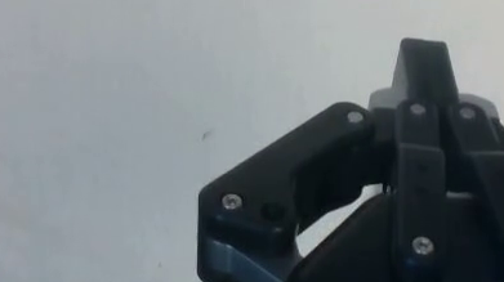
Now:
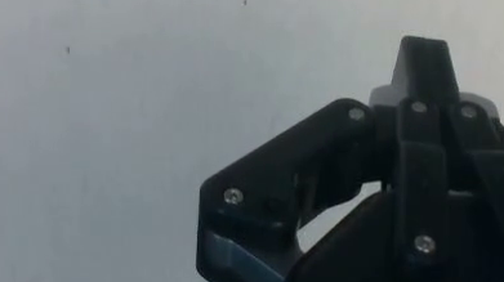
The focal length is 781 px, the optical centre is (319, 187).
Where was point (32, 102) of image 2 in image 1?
out of view
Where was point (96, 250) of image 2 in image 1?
[127, 72]
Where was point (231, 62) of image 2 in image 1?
out of view
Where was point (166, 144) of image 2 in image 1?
out of view
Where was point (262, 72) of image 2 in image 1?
out of view
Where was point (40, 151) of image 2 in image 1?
out of view
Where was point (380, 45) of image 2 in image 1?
out of view
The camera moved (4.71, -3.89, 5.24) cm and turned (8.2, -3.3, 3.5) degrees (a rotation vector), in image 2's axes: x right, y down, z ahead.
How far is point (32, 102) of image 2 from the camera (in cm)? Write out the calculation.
Same point in image 1: out of view, so can't triangulate
Depth: about 50.9 cm
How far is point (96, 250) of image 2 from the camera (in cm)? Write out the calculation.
Same point in image 1: (127, 72)
Lens distortion: small
Without the rotation = (127, 72) rotated by (-8.2, 3.3, -3.5) degrees = (173, 196)
Parallax in x = 173 - 96 = 77 px
Pixels from centre = 173 - 319 = -146 px
Depth = (focal length * move right - pixels from centre * move ahead) / parallax = (781 * 4.71 - (-146) * 5.24) / 77 = (3678.51 - (-765.04)) / 77 = 4443.55 / 77 = 57.7 cm
